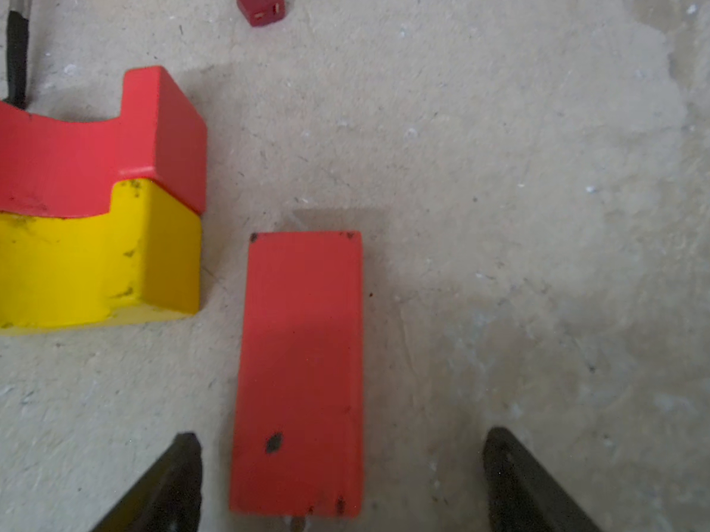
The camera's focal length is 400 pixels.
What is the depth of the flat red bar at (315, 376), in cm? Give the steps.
Physical size: about 2.9 cm
Endpoints: (238, 376), (362, 376)
Size in pixels = 362 - 238 = 124 px
Depth = focal length * physical size / size in pixels = 400 * 2.9 / 124 = 9.4 cm
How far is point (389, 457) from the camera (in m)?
0.100
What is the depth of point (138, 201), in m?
0.095
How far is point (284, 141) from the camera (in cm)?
12.8
